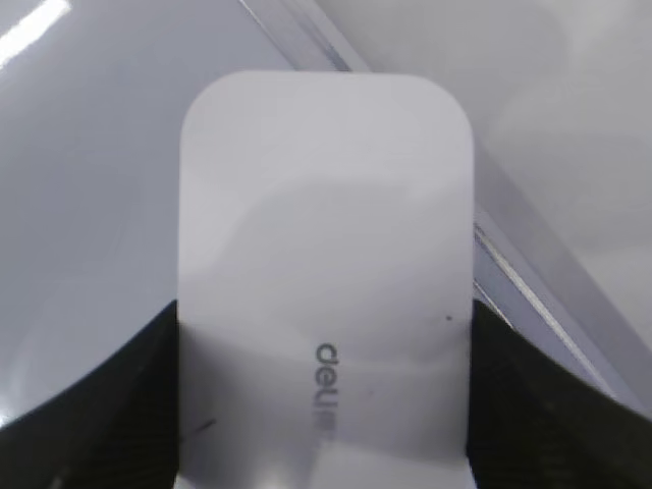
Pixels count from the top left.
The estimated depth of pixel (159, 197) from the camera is 0.157 meters.
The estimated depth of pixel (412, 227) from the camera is 0.104 meters.
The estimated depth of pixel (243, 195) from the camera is 0.104 meters.
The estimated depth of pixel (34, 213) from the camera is 0.159 meters.
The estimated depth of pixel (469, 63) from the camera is 0.161 meters.
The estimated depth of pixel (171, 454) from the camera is 0.097 meters.
